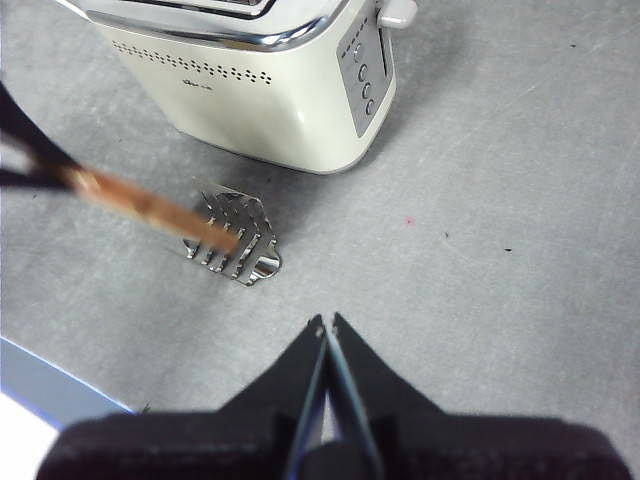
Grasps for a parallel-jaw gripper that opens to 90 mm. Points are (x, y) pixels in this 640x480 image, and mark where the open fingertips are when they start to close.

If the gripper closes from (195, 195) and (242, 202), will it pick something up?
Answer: No

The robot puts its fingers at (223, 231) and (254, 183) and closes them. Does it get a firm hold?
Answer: Yes

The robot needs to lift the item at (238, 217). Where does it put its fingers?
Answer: [[212, 226], [241, 178]]

